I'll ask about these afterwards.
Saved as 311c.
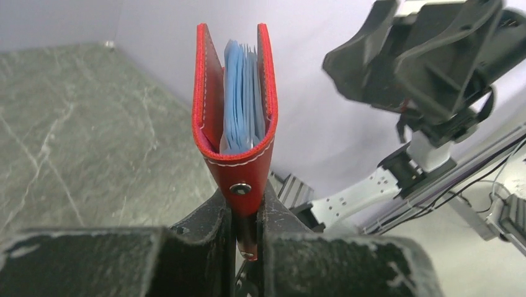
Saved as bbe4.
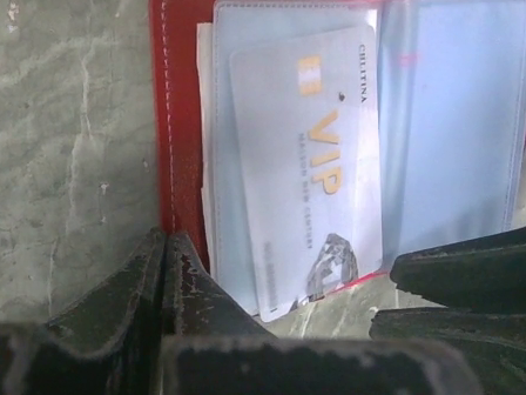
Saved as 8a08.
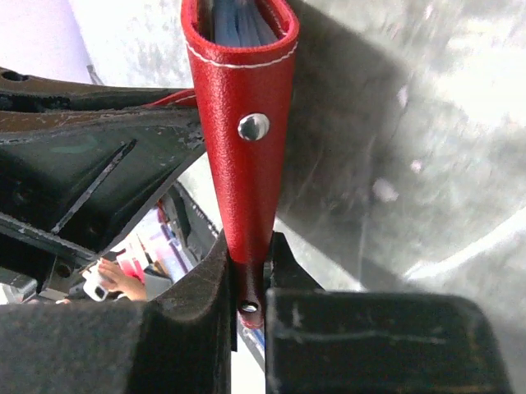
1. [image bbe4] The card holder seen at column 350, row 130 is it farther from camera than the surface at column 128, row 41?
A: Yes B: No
A
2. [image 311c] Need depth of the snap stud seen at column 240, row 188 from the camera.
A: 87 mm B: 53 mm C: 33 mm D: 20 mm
A
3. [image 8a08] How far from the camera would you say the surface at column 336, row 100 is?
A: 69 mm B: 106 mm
B
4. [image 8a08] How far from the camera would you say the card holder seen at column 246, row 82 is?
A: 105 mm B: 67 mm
B
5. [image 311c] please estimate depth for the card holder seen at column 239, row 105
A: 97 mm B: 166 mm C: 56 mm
A
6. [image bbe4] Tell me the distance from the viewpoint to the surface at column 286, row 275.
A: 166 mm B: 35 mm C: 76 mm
A
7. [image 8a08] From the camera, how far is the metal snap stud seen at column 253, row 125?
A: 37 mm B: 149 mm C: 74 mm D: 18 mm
C
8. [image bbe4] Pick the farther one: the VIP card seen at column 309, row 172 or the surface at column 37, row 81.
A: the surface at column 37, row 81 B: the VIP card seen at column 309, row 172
B
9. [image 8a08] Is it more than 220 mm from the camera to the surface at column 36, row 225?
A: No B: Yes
A
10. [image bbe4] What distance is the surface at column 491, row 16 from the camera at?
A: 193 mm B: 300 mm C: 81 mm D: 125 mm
A
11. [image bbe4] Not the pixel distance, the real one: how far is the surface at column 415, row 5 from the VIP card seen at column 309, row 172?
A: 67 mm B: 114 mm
A
